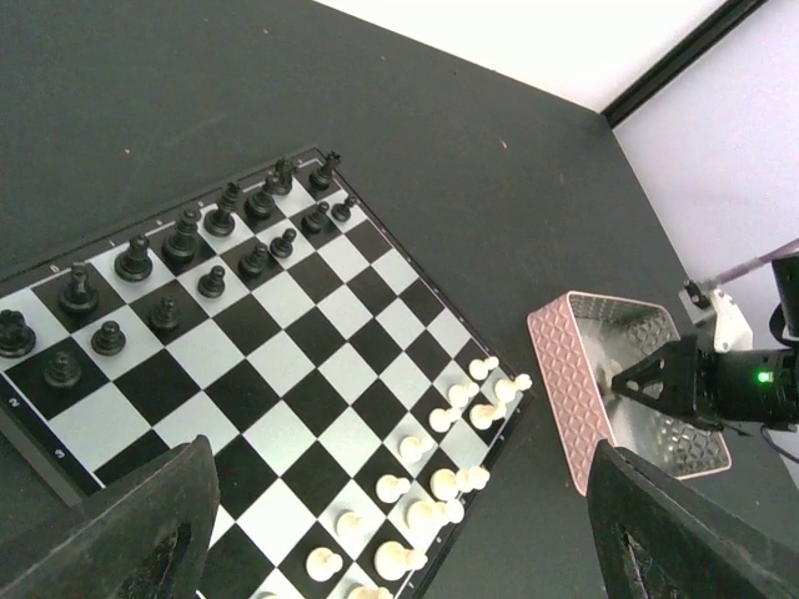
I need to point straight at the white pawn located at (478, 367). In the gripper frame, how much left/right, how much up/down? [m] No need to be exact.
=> The sideways and vertical offset from the gripper's axis to the white pawn located at (478, 367) is 0.06 meters right and 0.14 meters down.
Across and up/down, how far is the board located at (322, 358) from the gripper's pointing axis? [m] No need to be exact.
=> Aligning the claw with the board located at (322, 358) in the end effector's frame takes 0.05 meters left and 0.10 meters down.
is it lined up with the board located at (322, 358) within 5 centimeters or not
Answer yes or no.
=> No
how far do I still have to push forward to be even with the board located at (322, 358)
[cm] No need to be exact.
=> Approx. 20 centimeters.
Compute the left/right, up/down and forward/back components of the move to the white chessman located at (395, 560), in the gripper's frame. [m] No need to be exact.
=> You'd move 0.01 meters left, 0.18 meters down and 0.11 meters forward.
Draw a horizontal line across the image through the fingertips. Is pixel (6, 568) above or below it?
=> In the image, pixel (6, 568) is below the fingertips.
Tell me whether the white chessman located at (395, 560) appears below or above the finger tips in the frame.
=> The white chessman located at (395, 560) appears below the finger tips in the frame.
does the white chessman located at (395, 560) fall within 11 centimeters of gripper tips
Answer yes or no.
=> No
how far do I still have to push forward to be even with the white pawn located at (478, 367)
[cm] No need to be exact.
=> The white pawn located at (478, 367): 25 centimeters.
